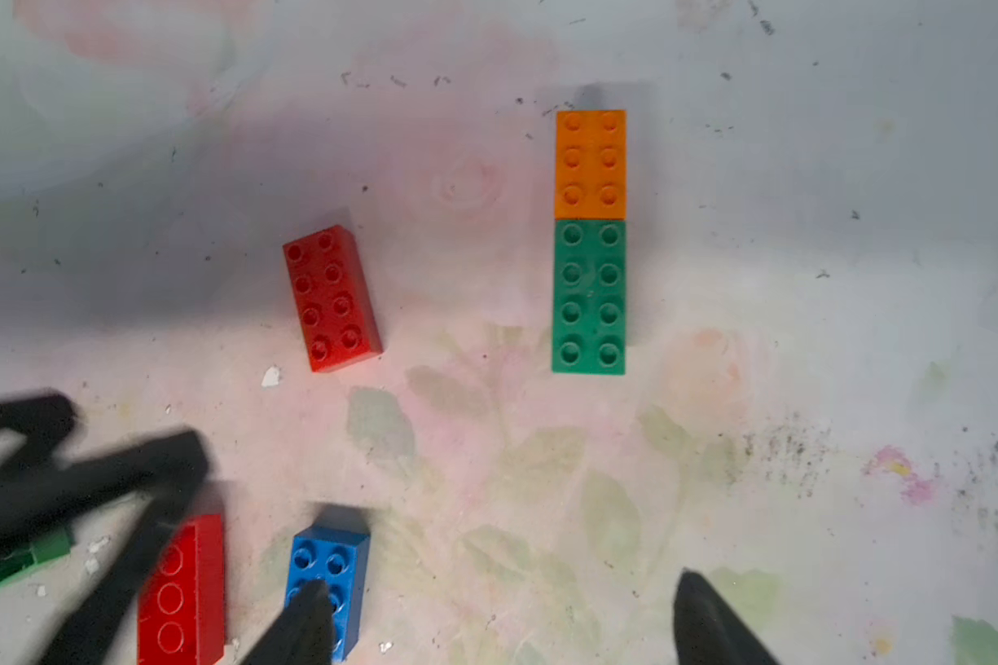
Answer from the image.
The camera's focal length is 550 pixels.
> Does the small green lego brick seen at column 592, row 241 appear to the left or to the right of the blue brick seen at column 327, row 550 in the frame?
right
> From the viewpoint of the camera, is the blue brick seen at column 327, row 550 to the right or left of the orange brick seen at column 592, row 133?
left
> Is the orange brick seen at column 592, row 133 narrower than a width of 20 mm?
no
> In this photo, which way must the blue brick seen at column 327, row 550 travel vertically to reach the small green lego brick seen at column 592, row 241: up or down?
up
